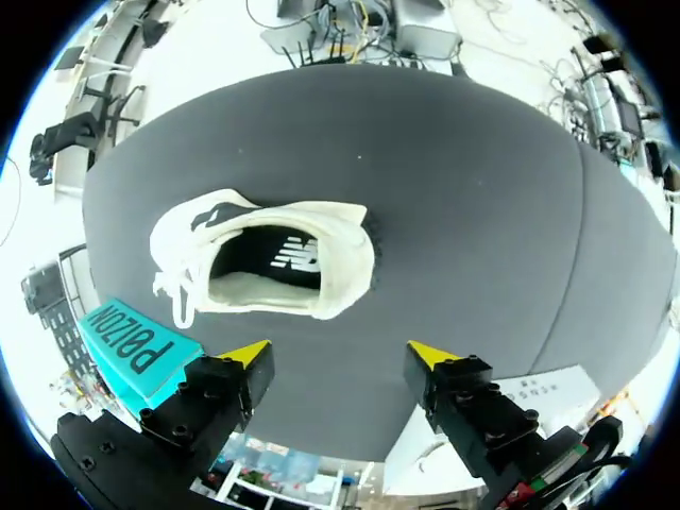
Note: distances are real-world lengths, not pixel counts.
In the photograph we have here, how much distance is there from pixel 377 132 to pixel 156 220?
13.83 inches

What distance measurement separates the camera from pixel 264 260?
0.208 meters

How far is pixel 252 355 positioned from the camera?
0.088m

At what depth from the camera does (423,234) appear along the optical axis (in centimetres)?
21.5

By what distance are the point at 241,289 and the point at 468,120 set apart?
276mm

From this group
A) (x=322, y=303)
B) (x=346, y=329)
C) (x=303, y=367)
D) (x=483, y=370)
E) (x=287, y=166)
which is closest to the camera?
(x=483, y=370)

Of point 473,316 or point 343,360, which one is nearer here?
point 473,316

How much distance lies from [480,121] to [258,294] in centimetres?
27.7

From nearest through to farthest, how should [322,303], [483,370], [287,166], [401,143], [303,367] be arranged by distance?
[483,370], [322,303], [401,143], [287,166], [303,367]

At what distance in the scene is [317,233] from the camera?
0.145 meters

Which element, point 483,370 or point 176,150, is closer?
point 483,370

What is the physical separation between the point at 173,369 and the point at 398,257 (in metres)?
0.368

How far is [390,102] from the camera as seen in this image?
7.16 inches

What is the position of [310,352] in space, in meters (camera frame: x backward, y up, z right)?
(-0.281, -0.122, -0.040)

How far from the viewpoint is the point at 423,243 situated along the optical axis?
0.715 feet

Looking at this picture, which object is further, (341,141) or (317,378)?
(317,378)

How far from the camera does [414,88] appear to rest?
0.172m

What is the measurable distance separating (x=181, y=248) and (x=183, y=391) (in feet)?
0.627

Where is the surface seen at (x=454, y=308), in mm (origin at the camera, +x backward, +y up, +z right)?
(-231, -55, 130)

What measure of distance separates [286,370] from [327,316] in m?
0.225

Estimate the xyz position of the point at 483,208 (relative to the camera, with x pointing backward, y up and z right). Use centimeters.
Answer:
(-19.6, 5.4, 14.9)

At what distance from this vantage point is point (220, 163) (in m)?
0.228

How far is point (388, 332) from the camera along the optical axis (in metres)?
0.253
